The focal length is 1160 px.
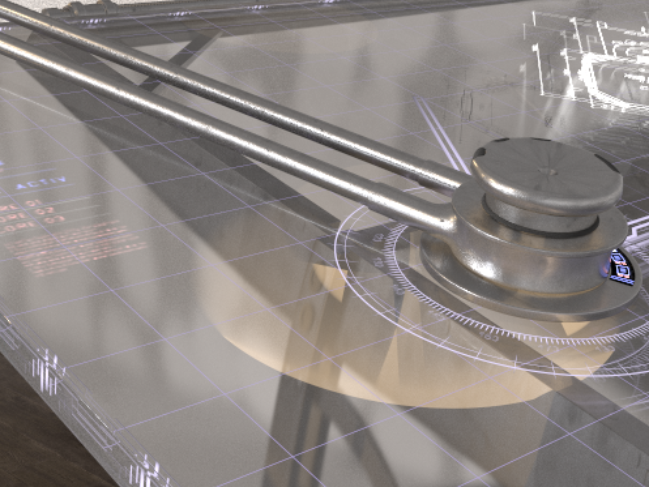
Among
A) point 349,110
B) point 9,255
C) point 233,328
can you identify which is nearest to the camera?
point 233,328

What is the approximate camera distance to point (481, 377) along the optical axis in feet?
1.97

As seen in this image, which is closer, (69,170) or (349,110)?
(69,170)

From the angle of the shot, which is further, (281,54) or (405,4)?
(405,4)

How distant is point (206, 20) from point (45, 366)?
0.60m

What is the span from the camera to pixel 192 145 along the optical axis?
0.84 m

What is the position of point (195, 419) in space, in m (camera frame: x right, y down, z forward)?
(-0.06, 0.08, 0.55)

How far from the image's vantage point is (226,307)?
64 centimetres

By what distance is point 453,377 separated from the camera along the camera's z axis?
1.96ft

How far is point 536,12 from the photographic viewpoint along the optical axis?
1290 mm

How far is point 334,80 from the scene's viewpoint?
3.28 feet

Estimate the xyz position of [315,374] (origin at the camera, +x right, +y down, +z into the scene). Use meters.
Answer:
(0.00, 0.07, 0.59)

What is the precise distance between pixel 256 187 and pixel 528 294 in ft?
0.69

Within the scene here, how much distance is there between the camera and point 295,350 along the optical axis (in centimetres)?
61

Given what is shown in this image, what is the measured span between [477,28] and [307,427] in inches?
29.3

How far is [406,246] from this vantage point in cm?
73

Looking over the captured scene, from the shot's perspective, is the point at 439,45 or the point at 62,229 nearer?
the point at 62,229

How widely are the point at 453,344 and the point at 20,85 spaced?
447 millimetres

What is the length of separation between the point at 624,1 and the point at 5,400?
2.03 meters

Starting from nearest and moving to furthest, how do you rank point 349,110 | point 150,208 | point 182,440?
1. point 182,440
2. point 150,208
3. point 349,110

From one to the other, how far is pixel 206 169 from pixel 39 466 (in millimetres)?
1818

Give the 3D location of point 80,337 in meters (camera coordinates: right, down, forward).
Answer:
(-0.12, 0.05, 0.60)

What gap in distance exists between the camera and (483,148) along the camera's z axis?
2.36ft
